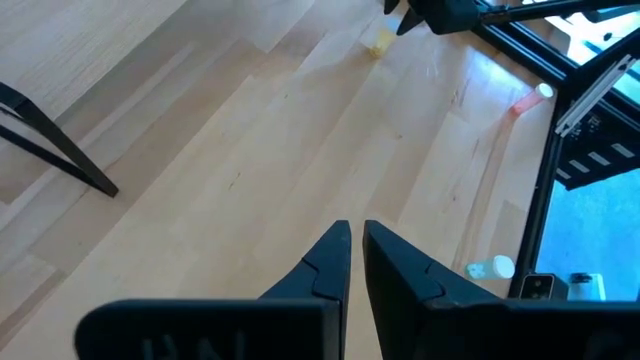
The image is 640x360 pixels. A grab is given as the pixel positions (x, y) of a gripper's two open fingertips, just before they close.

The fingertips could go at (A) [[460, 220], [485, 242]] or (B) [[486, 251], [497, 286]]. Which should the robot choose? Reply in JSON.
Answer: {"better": "B", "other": "misses"}

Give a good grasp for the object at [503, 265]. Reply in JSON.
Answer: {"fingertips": [[490, 291], [491, 250]]}

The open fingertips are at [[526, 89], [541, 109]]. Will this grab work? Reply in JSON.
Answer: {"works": true}

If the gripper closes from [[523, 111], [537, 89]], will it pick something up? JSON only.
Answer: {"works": true}

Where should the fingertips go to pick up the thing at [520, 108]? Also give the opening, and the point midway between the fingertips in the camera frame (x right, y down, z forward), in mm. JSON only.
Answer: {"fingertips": [[523, 86], [540, 115]], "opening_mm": 57, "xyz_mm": [350, -137, 536]}

